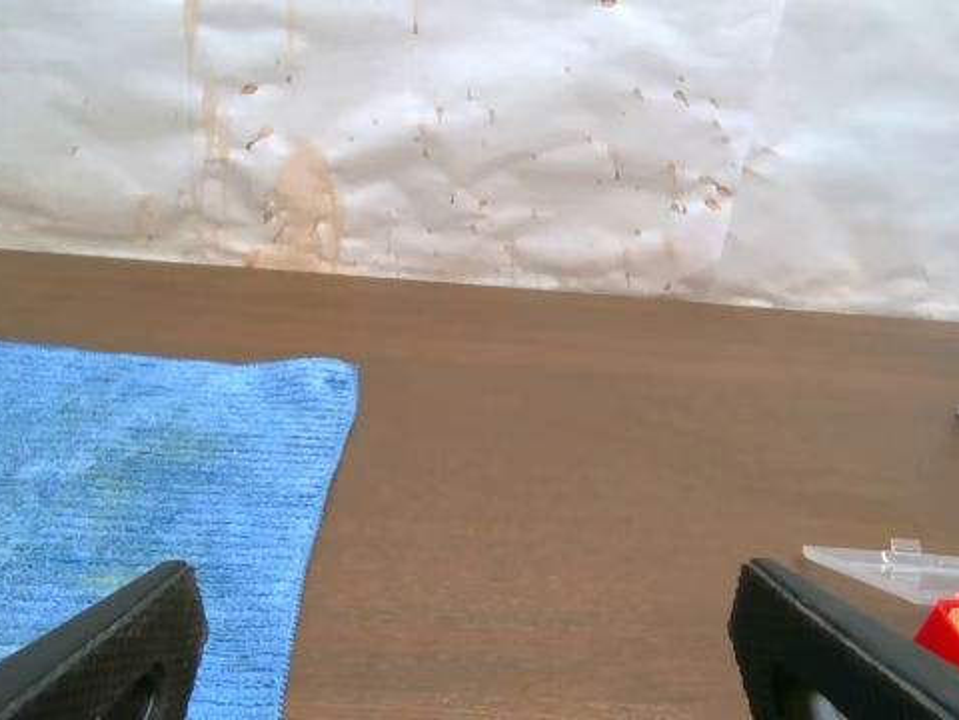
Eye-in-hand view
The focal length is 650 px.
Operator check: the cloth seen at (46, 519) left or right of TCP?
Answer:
left
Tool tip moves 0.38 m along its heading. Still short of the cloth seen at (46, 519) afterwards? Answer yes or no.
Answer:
no
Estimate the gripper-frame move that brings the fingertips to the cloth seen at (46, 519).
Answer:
left: 0.212 m, down: 0.137 m, forward: 0.166 m
